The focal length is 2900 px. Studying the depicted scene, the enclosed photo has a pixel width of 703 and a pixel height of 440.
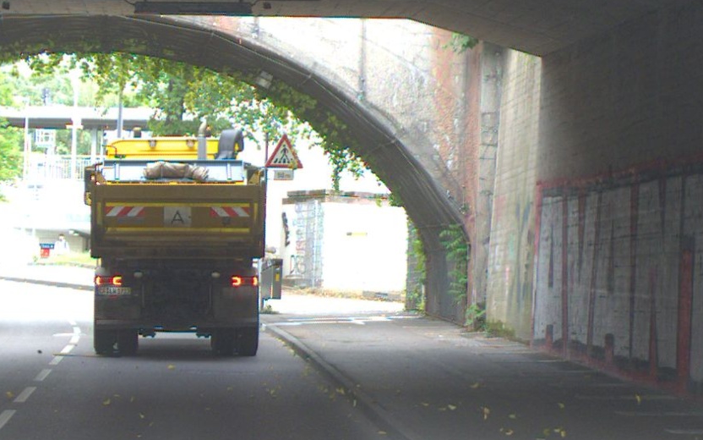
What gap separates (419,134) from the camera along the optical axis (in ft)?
169

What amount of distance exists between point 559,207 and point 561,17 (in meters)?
8.52

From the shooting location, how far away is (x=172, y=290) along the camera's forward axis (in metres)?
42.2

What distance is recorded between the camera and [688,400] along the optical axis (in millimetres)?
30808

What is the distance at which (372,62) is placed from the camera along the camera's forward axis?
51.5 metres

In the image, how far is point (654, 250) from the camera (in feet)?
113

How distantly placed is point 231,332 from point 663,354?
35.1ft

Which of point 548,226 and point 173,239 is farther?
point 548,226

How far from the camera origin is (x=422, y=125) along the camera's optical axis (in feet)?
169

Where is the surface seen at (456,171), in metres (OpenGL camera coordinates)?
(1.86, 0.86, -51.54)

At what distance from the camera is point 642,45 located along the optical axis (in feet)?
119

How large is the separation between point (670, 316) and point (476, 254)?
61.4 feet

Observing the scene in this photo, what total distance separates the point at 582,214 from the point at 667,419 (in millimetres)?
13294

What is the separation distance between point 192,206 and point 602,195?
634 centimetres

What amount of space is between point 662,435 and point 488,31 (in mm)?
17681

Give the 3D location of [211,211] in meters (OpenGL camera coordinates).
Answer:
(-2.01, 0.11, -41.77)

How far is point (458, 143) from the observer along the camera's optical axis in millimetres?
51559

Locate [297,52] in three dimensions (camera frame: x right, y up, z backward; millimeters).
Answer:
(-953, 2948, -51744)

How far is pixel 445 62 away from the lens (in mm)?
51559

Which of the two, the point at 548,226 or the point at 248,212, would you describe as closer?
the point at 248,212
